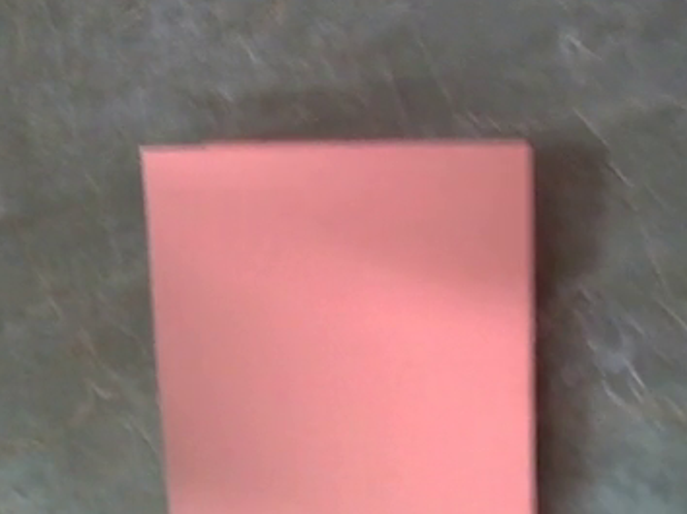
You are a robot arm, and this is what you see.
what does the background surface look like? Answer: it's a mottled grey-green surface with lighter streaks.
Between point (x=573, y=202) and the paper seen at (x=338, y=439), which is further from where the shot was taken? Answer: paper seen at (x=338, y=439)
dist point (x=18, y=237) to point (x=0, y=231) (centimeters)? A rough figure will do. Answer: 1
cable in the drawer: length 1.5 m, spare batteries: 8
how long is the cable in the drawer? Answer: the cable in the drawer is 1.5 m long.
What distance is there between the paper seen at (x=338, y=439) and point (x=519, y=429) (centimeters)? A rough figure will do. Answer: 4
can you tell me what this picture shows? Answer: it's a close view from above of a plain pink rectangle, maybe paper or a notepad, on a dark streaky grey surface, with its bottom edge cut off.
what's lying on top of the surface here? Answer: a flat pink rectangular thing
